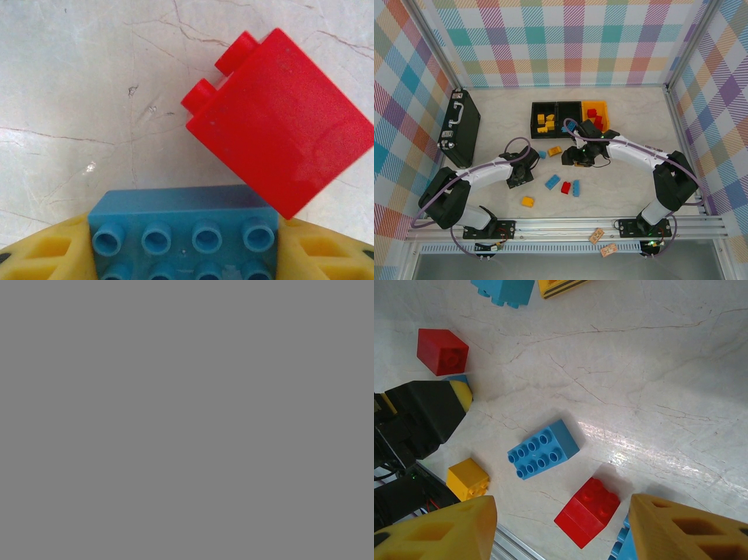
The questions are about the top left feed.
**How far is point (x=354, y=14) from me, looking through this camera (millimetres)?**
Approximately 79 millimetres.

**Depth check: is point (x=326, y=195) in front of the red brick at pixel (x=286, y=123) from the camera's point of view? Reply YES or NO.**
NO.

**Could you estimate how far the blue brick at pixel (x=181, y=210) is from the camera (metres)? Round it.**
0.07 metres, roughly.

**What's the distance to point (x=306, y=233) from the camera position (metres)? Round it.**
About 0.07 metres.

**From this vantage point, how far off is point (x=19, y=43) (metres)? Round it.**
Approximately 0.08 metres.

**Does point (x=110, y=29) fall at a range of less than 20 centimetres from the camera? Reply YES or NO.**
YES.

